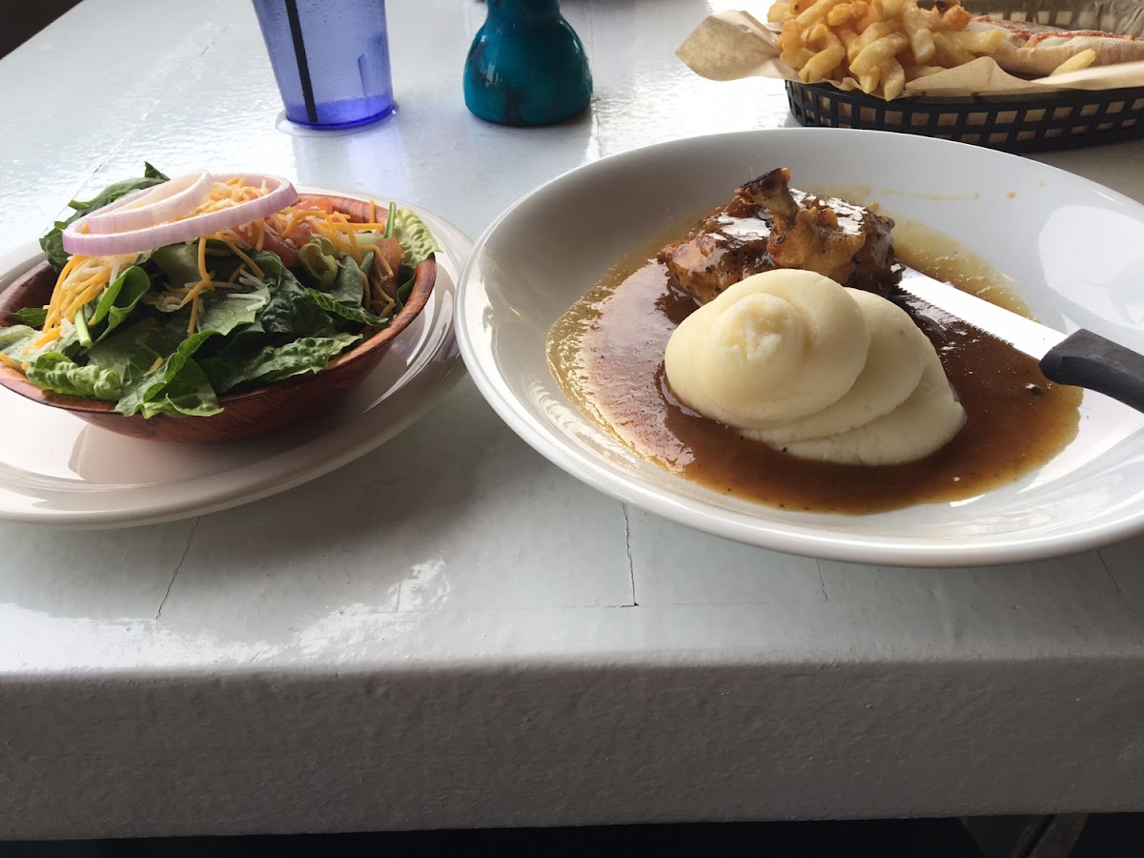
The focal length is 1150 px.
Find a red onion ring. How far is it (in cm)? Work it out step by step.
Pixel: (183, 227)
Endpoints: (67, 250), (296, 193)
Apparent size = sqrt((296 - 67)^2 + (250 - 193)^2) = 236 px
Physical size: about 8.1 cm
Distance = focal length * physical size / apparent size = 1150 * 8.1 / 236 = 39.5 cm
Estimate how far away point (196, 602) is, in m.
0.364
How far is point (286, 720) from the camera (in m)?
0.359
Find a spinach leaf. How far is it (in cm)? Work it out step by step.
Pixel: (275, 361)
Endpoints: (208, 377), (360, 337)
Apparent size = sqrt((360 - 208)^2 + (377 - 337)^2) = 157 px
Physical size: about 5.2 cm
Distance = focal length * physical size / apparent size = 1150 * 5.2 / 157 = 38.1 cm
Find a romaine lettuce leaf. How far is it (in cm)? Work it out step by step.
Pixel: (92, 205)
Endpoints: (44, 251), (153, 167)
Apparent size = sqrt((153 - 44)^2 + (251 - 167)^2) = 138 px
Physical size: about 5.3 cm
Distance = focal length * physical size / apparent size = 1150 * 5.3 / 138 = 44.2 cm
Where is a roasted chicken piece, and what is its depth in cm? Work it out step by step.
Pixel: (784, 240)
Endpoints: (660, 252), (891, 238)
Apparent size = sqrt((891 - 660)^2 + (252 - 238)^2) = 231 px
Physical size: about 9.3 cm
Distance = focal length * physical size / apparent size = 1150 * 9.3 / 231 = 46.3 cm
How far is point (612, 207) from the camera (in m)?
0.503
